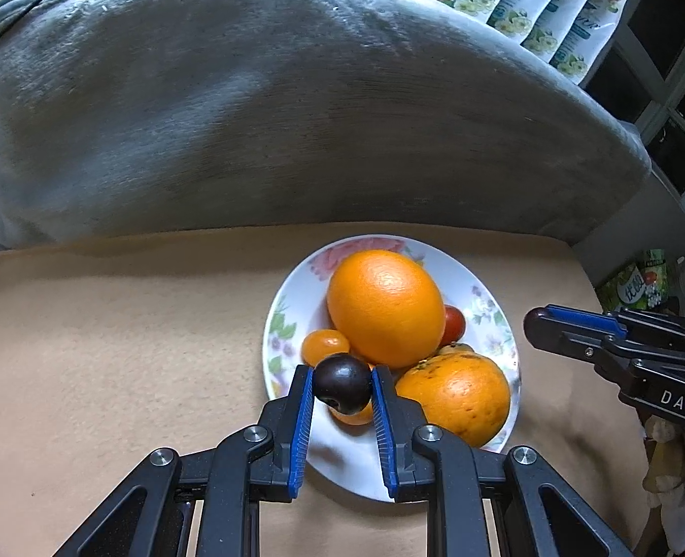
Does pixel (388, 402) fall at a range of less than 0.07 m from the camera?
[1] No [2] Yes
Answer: 1
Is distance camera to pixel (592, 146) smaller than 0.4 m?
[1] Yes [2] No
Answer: 1
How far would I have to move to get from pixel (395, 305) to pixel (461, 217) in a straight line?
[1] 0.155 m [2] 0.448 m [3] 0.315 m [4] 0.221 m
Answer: 1
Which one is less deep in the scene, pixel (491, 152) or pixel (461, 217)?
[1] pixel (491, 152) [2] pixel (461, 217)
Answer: 1
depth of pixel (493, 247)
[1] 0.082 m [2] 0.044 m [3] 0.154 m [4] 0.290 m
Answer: 4
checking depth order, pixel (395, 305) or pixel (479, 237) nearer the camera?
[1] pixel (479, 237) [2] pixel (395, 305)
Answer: 2
